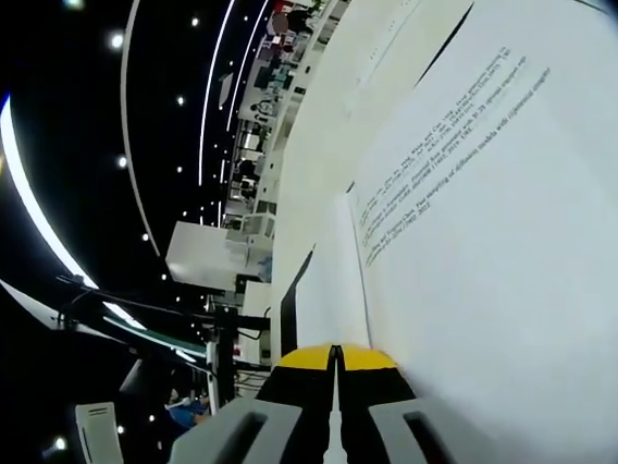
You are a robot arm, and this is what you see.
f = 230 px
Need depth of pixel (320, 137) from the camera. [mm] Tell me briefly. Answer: Looking through the camera, pixel (320, 137) is about 381 mm away.
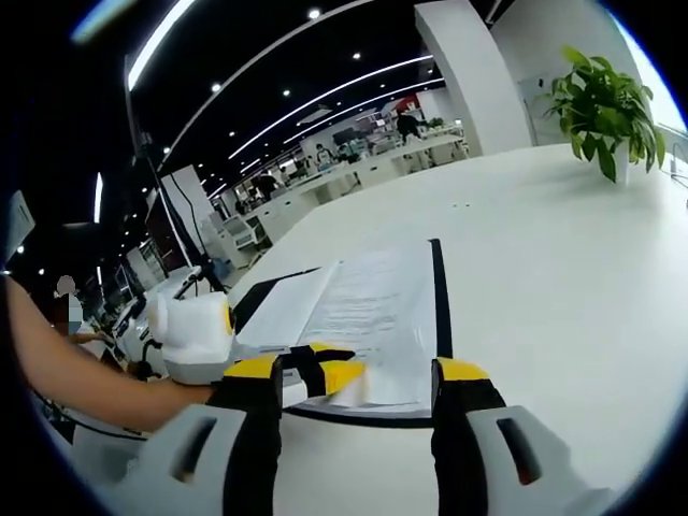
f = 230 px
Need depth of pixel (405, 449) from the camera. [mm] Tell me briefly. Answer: Looking through the camera, pixel (405, 449) is about 134 mm away.
